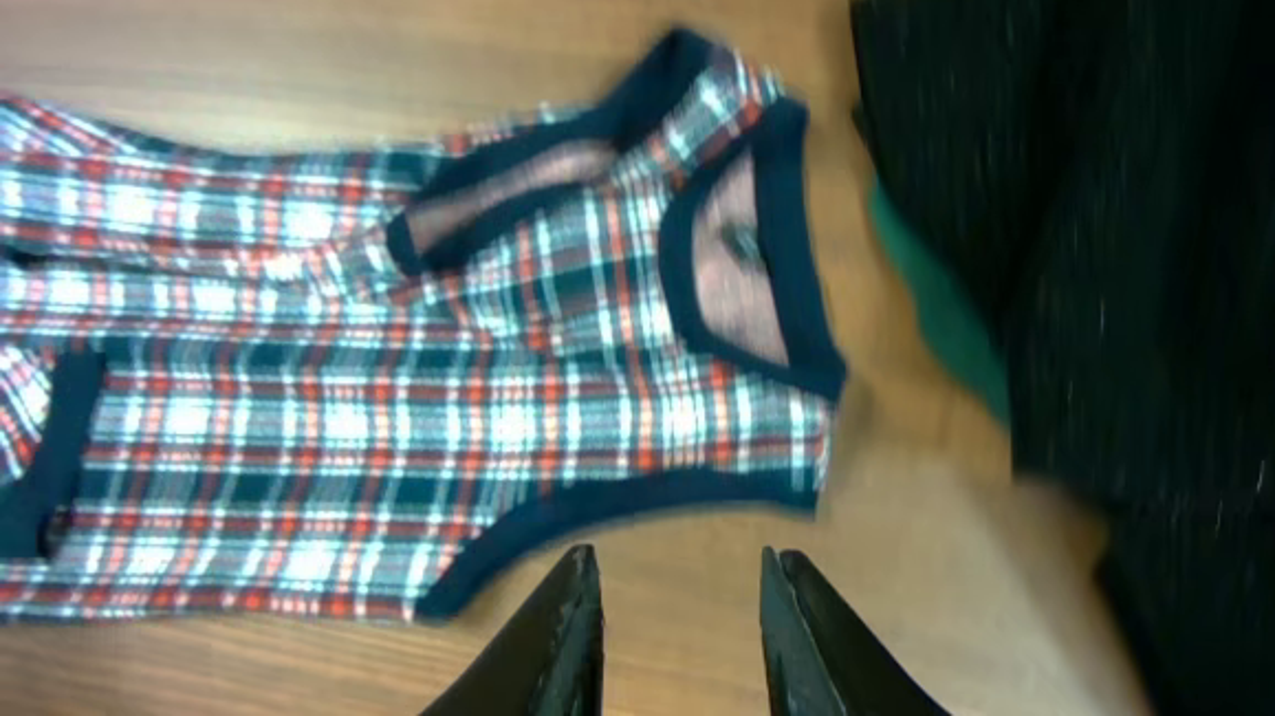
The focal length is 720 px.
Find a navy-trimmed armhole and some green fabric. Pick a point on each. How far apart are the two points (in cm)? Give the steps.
Navy-trimmed armhole: at (31, 496), depth ≈ 37.5 cm
Green fabric: at (952, 327), depth ≈ 37.3 cm
Gap across the image ≈ 49.4 cm
Depth gap = 37.5 - 37.3 = 0.2 cm
Distance = √(gap across the image² + depth gap²) = √(49.4² + 0.2²) = 49.4 cm
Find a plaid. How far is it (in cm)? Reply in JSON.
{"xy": [349, 406], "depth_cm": 38.5}
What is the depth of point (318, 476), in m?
0.376
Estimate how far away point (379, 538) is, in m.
0.366
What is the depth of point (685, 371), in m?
0.377
